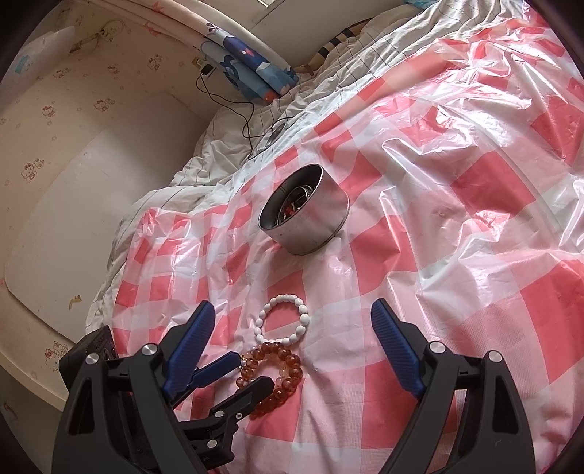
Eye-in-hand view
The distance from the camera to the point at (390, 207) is 17.8 centimeters.
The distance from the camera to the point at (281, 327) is 20.6 centimeters.
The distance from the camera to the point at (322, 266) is 20.8 centimeters.
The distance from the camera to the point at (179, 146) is 96.8 centimeters.
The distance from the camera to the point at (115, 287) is 41.9 centimeters.
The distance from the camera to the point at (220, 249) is 40.0 centimeters.
